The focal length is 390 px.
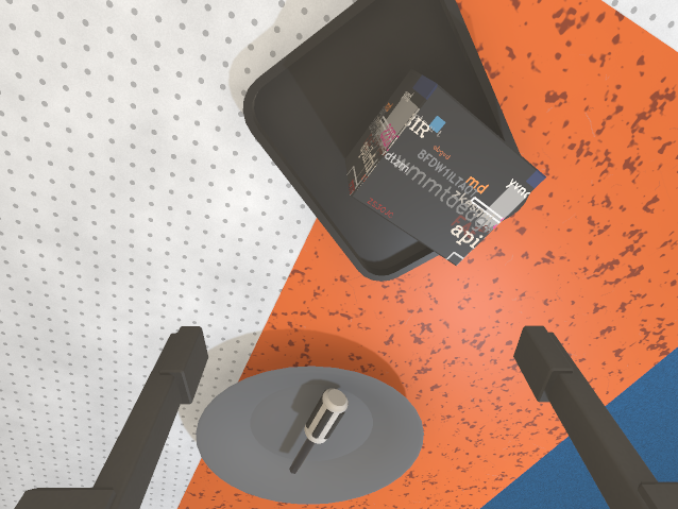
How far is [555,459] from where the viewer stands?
2.041m

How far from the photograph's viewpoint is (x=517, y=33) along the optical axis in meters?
0.198

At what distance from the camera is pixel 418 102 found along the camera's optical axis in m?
0.164

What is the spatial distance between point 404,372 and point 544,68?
0.778ft

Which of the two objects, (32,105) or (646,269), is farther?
(646,269)

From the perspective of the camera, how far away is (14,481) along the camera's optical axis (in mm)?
392

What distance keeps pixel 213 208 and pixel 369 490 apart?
1.017ft

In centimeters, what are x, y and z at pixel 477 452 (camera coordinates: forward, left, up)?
(38.9, -13.8, -19.7)

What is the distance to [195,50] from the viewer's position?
198mm

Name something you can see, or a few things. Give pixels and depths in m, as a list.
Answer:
- plate (272, 435): 0.358 m
- box (437, 170): 0.174 m
- screwdriver (321, 423): 0.312 m
- tray (348, 97): 0.209 m

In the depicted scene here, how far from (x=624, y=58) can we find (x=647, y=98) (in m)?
0.029

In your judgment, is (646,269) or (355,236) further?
(646,269)

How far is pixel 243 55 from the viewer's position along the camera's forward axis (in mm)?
200

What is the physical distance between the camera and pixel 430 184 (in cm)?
17.7

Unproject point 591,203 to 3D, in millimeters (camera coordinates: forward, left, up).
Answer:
(250, -162, 33)

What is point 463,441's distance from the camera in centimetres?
37.9

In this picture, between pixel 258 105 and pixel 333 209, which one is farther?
pixel 333 209

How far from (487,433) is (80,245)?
0.377 meters
